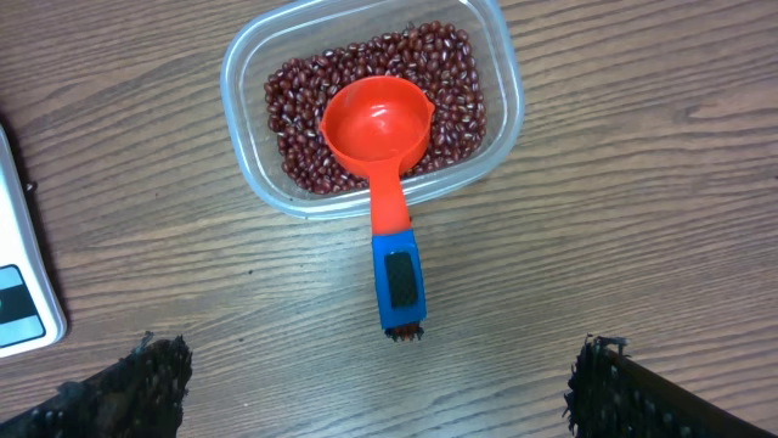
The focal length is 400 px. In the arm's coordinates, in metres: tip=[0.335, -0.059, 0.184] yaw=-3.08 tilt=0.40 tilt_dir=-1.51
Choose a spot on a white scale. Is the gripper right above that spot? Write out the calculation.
White scale: pixel (33, 324)
Going straight down, the gripper lands at: (386, 283)
Offset right in the picture ~ -0.251 m
Offset up in the picture ~ -0.049 m
Picture right, in the arm's axes = (cos(yaw), sin(yaw)) = (cos(-3.08), sin(-3.08)) = (-0.998, -0.062)
Picture up, in the arm's axes = (-sin(yaw), cos(yaw)) = (0.062, -0.998)
Move = offset right * picture right + offset up * picture up = -0.251 * (-0.998, -0.062) + (-0.049) * (0.062, -0.998) = (0.247, 0.064) m
Target = tip + move = (0.335, -0.059) + (0.247, 0.064) = (0.582, 0.005) m
Length of the move = sqrt(0.247**2 + 0.064**2) = 0.255 m
Lined up (within 0.02 m)? 0.255 >= 0.02, so no
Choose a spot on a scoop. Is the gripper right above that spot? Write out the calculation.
Scoop: pixel (377, 121)
Going straight down, the gripper lands at: (386, 283)
Offset right in the picture ~ -0.006 m
Offset up in the picture ~ 0.092 m
Picture right, in the arm's axes = (cos(yaw), sin(yaw)) = (cos(-3.08), sin(-3.08)) = (-0.998, -0.062)
Picture up, in the arm's axes = (-sin(yaw), cos(yaw)) = (0.062, -0.998)
Move = offset right * picture right + offset up * picture up = -0.006 * (-0.998, -0.062) + 0.092 * (0.062, -0.998) = (0.012, -0.091) m
Target = tip + move = (0.335, -0.059) + (0.012, -0.091) = (0.347, -0.150) m
Length of the move = sqrt(0.012**2 + (-0.091)**2) = 0.092 m
Lined up (within 0.02 m)? 0.092 >= 0.02, so no
